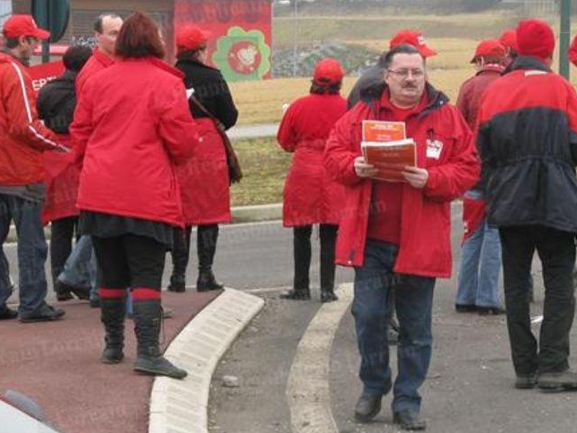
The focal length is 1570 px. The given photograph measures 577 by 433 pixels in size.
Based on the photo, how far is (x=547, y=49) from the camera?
909 centimetres

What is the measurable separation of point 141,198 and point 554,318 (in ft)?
8.00

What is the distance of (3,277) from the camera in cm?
1052

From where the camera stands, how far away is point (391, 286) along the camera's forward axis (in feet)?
27.6

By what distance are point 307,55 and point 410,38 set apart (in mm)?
39657

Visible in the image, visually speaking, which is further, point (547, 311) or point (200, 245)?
point (200, 245)

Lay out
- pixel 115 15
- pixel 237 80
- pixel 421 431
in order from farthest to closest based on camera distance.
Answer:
pixel 237 80 > pixel 115 15 > pixel 421 431

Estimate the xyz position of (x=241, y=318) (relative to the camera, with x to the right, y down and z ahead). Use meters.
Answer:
(-0.33, 0.70, 10.81)

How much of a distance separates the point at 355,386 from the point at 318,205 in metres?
2.61

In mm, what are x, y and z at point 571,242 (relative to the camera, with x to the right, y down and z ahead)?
(1611, 151, 8953)

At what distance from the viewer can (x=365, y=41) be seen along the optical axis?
1906 inches

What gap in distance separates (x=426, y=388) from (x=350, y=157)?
5.42 feet

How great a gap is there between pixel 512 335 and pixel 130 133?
2482 mm

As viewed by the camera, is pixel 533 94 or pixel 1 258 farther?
pixel 1 258

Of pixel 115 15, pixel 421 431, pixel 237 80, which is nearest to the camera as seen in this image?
pixel 421 431

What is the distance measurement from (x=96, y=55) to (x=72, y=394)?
8.43ft

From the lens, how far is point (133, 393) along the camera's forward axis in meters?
8.24

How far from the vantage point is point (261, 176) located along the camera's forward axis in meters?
20.5

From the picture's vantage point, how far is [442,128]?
26.7 feet

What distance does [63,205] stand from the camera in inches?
431

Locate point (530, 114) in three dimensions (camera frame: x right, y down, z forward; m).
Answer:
(1.36, -0.57, 8.87)

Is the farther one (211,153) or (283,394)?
(211,153)

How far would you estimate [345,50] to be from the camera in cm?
4652
